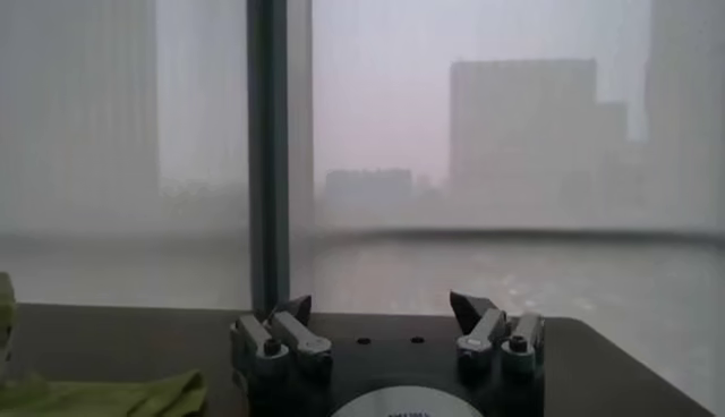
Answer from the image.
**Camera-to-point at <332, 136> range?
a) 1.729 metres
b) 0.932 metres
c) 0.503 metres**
b) 0.932 metres

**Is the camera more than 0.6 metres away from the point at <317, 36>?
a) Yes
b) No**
a) Yes

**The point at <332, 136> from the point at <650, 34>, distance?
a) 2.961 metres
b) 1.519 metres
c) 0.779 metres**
c) 0.779 metres

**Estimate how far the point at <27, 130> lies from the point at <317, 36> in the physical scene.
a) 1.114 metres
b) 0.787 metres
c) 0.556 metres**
b) 0.787 metres

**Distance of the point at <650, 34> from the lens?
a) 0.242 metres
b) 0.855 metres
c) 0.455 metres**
b) 0.855 metres

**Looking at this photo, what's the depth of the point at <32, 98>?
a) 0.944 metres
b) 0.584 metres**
a) 0.944 metres

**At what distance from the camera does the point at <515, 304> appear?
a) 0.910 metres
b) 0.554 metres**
a) 0.910 metres

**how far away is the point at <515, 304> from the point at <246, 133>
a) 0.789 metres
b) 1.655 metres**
a) 0.789 metres

